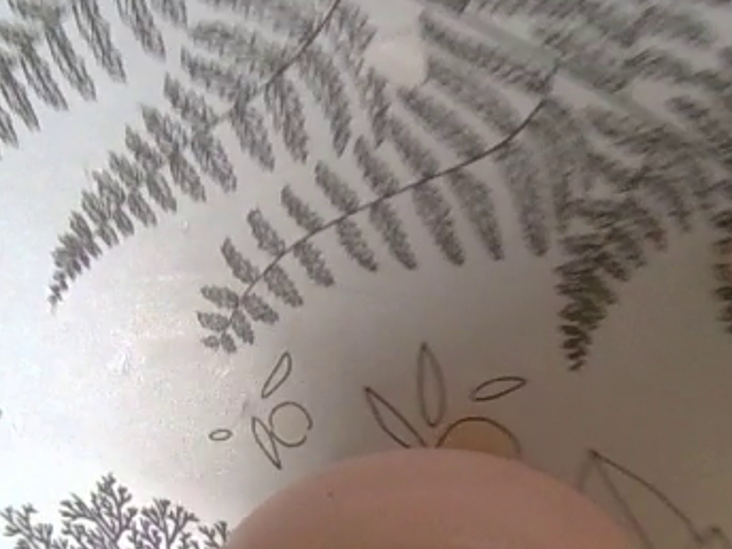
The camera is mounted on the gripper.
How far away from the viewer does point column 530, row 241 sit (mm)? 96 mm
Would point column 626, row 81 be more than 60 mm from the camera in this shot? Yes
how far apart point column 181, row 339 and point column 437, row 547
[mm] 49 mm
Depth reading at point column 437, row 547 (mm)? 73 mm
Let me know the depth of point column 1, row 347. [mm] 115 mm
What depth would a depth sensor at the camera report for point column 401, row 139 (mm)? 97 mm
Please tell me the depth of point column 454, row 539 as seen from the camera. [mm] 73 mm
